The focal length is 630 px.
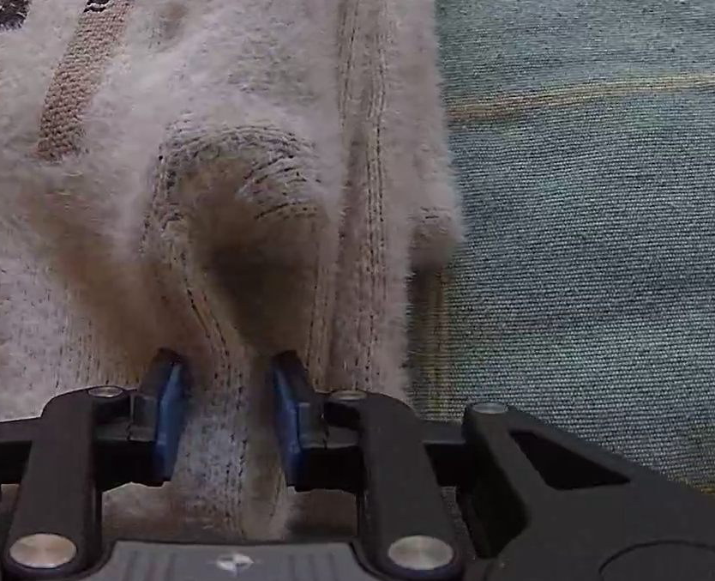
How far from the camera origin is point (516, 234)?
214mm

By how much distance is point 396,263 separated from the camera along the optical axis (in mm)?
168

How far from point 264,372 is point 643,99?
17.4 centimetres

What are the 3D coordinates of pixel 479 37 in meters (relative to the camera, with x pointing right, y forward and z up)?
(0.052, 0.242, 0.100)

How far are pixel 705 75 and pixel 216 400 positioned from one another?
0.697ft

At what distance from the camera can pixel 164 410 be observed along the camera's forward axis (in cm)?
10.7

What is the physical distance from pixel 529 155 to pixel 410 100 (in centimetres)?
4.8

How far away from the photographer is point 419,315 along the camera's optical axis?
0.705 feet

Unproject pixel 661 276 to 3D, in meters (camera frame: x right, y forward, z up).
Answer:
(0.102, 0.197, 0.002)

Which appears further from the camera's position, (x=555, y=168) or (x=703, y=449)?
(x=555, y=168)

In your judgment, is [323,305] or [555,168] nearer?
[323,305]

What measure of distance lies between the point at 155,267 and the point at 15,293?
0.053m

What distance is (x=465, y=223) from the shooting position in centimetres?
22.0

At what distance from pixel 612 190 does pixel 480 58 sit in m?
0.075

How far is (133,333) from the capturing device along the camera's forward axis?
14.7 cm

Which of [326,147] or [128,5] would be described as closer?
[326,147]

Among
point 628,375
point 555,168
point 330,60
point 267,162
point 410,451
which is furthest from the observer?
point 555,168

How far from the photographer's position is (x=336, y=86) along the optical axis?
0.163 meters

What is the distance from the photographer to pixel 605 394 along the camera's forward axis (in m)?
0.191

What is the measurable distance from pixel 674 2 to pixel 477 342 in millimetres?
167

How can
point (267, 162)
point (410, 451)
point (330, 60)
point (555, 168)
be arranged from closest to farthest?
point (410, 451), point (267, 162), point (330, 60), point (555, 168)

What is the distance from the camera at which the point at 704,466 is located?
0.178 metres

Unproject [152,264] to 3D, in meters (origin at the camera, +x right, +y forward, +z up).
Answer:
(-0.045, 0.136, 0.005)
